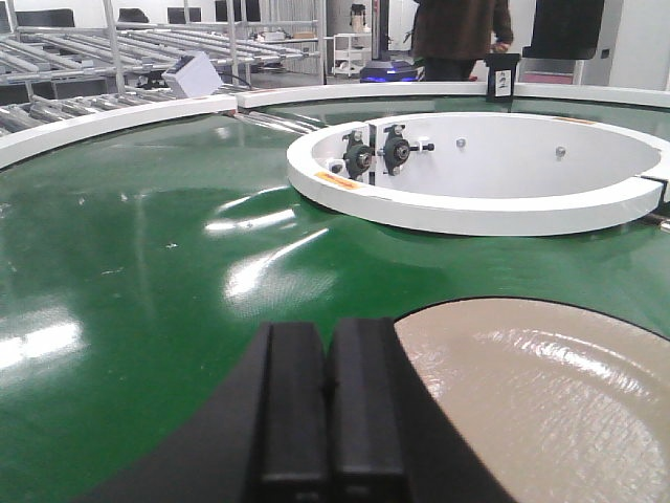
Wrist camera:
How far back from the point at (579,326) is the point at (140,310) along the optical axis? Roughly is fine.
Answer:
About 4 inches
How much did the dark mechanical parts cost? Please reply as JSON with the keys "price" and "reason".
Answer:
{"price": null, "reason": "The photo can't show what the parts cost"}
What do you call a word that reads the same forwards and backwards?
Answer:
A palindrome
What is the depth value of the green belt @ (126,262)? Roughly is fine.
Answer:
About 21 inches
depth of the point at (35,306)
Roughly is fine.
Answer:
About 18 inches
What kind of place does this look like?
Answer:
It looks like an indoor industrial or workshop space with metal racking in the background.
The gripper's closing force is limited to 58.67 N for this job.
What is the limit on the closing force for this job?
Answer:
58.67 N
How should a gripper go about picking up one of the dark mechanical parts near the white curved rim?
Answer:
Approach slowly from above, grip its solid body firmly, and lift it clear of the white rim before moving away.
